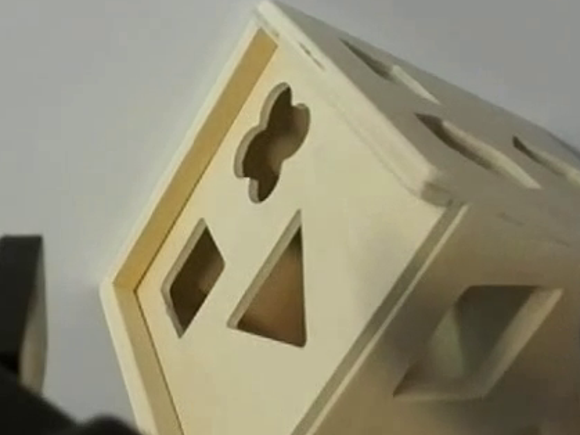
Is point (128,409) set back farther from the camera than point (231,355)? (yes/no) yes
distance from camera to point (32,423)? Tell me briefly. From the lens, point (32,423) is about 10.4 cm away.
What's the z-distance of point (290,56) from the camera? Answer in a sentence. As far as I can tell, point (290,56) is 34.9 cm from the camera.
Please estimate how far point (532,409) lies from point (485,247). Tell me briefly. The distance from point (532,409) to point (485,247) is 6.6 cm.
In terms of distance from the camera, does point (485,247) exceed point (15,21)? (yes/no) no
